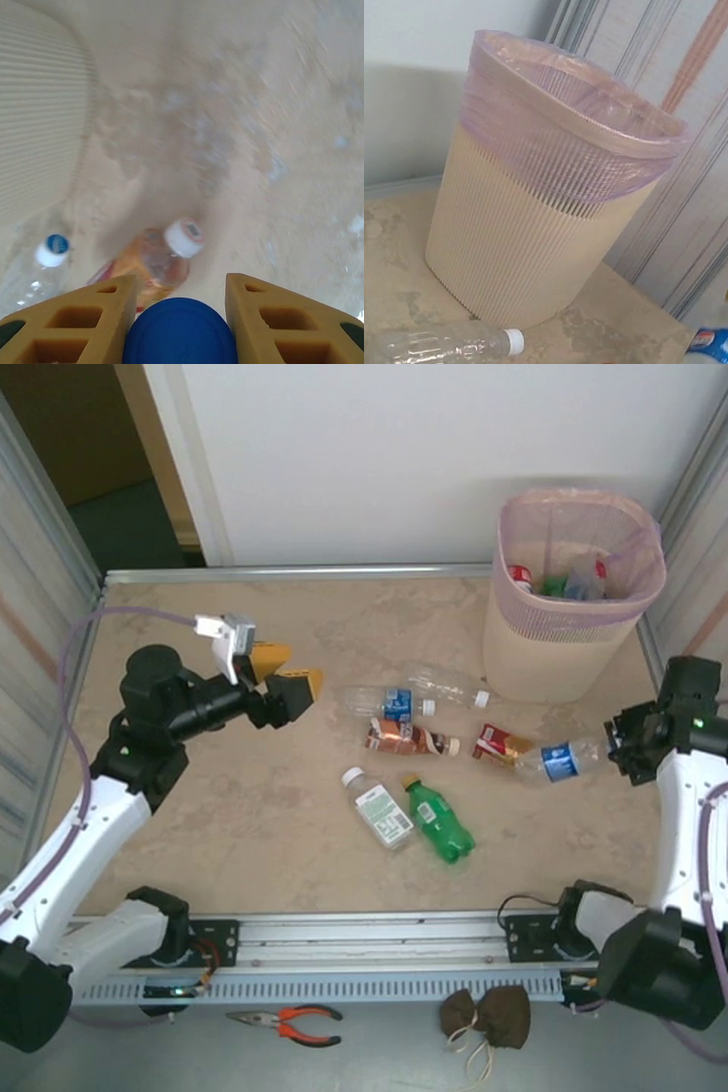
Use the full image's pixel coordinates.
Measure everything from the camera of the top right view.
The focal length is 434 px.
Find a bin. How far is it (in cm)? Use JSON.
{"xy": [544, 199], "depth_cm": 45.8}
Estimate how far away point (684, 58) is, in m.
0.726
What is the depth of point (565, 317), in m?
0.642
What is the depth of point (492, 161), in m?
0.475
